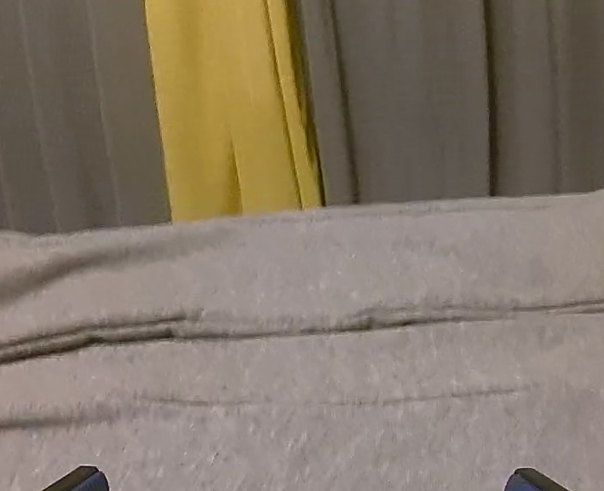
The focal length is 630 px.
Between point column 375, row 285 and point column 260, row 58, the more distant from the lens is point column 260, row 58.
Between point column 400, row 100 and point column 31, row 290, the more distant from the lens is point column 400, row 100.
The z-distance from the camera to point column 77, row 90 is 1.24 m.
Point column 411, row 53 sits 1.21 m from the camera.
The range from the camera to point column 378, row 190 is 1.29 m.
